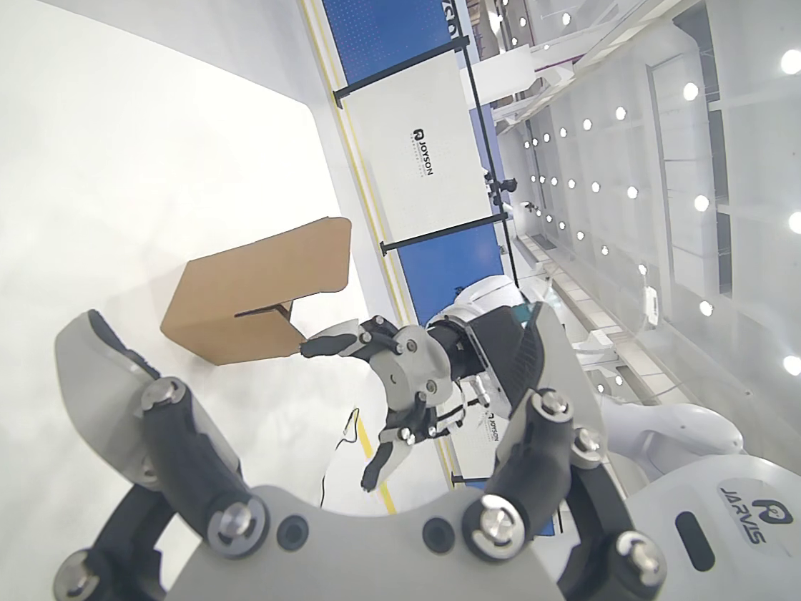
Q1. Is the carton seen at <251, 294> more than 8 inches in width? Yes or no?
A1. No.

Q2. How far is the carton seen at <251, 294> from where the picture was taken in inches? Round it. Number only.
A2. 11

